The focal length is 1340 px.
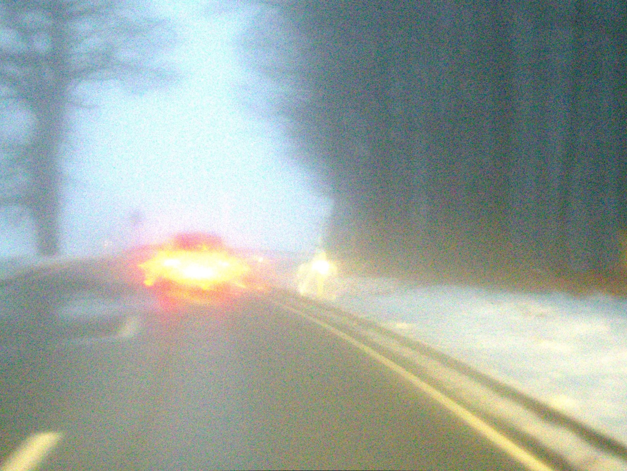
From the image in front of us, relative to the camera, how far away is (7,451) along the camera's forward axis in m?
8.74

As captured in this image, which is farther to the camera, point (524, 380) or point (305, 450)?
point (524, 380)

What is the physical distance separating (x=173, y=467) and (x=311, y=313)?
51.5 feet

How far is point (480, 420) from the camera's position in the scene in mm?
10833

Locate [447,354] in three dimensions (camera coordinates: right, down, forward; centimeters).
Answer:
(164, 145, 1647)

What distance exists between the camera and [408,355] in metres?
17.2

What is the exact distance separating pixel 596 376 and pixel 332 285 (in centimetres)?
1472

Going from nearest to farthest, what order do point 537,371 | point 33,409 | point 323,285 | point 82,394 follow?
1. point 33,409
2. point 82,394
3. point 537,371
4. point 323,285

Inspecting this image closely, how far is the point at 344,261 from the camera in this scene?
2790 centimetres

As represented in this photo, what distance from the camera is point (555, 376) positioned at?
1344 cm

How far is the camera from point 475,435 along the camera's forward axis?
34.3ft

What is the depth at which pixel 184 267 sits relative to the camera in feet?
98.3

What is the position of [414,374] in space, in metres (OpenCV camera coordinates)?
(1.07, 1.45, 14.18)

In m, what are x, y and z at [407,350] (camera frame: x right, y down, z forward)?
(1.23, 1.50, 17.65)

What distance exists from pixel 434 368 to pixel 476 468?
6.71 metres

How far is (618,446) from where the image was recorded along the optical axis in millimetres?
9401

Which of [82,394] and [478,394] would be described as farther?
[478,394]

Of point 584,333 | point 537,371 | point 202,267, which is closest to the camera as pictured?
point 537,371

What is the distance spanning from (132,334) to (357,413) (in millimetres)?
7797

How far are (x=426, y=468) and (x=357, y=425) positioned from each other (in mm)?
2021

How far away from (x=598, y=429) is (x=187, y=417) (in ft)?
10.5

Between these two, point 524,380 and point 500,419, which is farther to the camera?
point 524,380

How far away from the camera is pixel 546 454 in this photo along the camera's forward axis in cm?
909
